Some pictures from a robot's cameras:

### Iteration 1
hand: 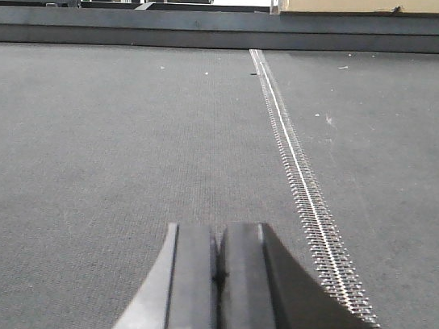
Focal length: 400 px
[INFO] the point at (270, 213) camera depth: 0.356 m

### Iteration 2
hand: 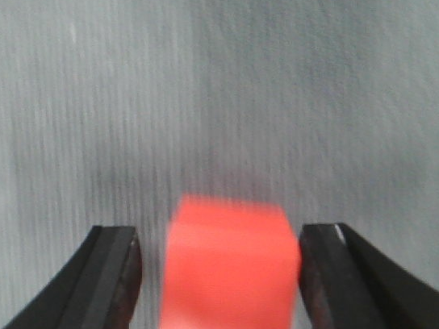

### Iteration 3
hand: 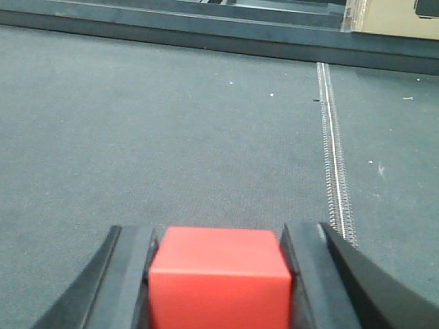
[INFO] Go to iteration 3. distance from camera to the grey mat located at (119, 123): 0.661 m
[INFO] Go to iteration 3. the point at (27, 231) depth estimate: 0.458 m
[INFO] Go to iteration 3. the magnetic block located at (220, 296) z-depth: 0.092 m
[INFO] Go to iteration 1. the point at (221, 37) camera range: 0.879 m
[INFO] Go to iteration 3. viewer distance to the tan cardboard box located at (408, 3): 0.809 m
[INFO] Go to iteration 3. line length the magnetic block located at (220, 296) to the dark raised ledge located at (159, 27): 0.936 m
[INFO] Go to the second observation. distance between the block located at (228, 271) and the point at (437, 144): 0.078 m
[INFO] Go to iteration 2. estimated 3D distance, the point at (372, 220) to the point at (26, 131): 0.116 m
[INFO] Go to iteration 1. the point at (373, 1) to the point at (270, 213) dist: 0.666 m
